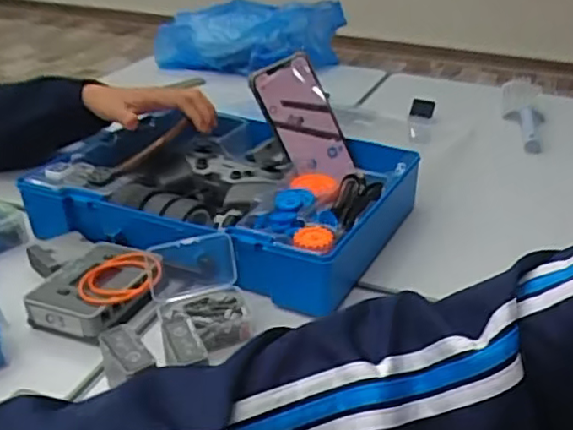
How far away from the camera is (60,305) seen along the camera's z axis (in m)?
0.570

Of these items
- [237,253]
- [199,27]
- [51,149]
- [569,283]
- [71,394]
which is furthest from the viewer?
[199,27]

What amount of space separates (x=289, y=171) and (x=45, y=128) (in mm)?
366

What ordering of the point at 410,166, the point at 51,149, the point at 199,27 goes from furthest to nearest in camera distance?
the point at 199,27, the point at 51,149, the point at 410,166

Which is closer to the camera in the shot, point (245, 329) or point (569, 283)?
point (569, 283)

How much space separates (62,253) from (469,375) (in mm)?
462

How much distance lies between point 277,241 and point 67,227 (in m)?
0.244

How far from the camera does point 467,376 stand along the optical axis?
0.304 meters

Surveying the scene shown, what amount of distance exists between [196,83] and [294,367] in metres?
0.966

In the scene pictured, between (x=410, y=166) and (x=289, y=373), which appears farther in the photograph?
(x=410, y=166)

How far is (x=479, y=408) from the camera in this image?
0.301 meters

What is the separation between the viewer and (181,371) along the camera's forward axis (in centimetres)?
33.0

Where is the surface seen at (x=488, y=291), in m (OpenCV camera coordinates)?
(0.115, 0.044, 0.348)

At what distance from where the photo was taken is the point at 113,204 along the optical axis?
648 mm

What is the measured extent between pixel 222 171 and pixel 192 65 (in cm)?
60.7

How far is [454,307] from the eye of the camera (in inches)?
13.76

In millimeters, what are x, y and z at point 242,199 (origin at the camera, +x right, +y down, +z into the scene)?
(-44, -16, 668)

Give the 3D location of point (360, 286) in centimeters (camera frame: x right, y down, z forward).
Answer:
(7.5, 7.2, 62.5)

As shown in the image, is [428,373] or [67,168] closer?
[428,373]

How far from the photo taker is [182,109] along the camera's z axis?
2.564 ft

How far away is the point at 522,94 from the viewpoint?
103.9 cm

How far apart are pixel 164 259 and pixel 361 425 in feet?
1.155

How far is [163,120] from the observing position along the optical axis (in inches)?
32.10
